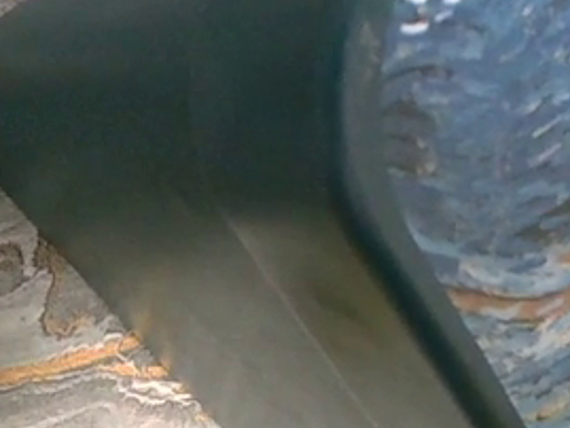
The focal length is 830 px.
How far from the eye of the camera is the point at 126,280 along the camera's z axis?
0.101m

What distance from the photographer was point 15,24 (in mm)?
97

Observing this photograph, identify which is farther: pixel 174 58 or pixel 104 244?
pixel 104 244

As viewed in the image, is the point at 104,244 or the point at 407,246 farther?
the point at 104,244

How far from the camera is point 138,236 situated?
84mm

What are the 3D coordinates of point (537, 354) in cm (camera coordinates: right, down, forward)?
(2.0, 1.1, 6.4)

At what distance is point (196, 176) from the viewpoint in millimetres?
64

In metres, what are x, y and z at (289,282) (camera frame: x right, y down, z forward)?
(0.000, 0.005, 0.065)

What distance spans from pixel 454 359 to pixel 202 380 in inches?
2.32

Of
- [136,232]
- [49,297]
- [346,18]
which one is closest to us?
[346,18]

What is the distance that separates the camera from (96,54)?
0.241ft

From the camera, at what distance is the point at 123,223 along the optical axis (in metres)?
0.085

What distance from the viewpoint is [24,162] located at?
0.096 meters

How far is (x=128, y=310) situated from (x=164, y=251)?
0.107 ft

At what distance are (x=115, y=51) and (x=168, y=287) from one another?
29mm

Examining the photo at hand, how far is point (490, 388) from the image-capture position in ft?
0.202

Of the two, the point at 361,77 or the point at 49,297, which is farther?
the point at 49,297

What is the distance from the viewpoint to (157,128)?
0.066 metres

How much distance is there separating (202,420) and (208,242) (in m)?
0.068

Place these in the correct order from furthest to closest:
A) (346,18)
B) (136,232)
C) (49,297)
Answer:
(49,297), (136,232), (346,18)

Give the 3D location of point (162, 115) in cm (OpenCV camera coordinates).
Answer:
(-0.9, -0.7, 6.4)

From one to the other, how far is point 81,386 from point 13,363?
1.0cm

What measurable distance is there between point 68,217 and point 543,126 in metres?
0.058
